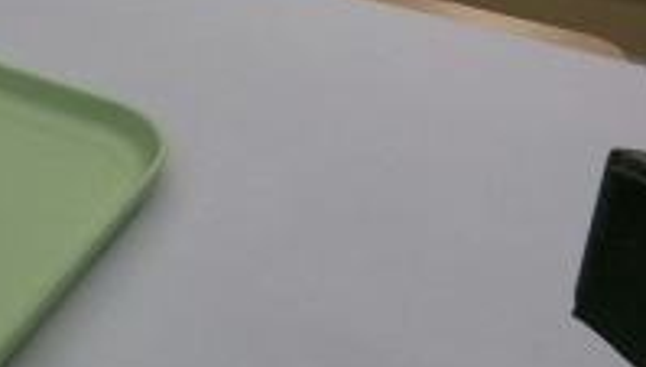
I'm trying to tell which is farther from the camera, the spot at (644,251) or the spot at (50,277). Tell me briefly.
I think the spot at (50,277).

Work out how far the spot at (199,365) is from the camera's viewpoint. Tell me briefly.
Maybe 18.9 cm.

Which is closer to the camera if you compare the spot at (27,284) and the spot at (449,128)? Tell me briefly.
The spot at (27,284) is closer to the camera.

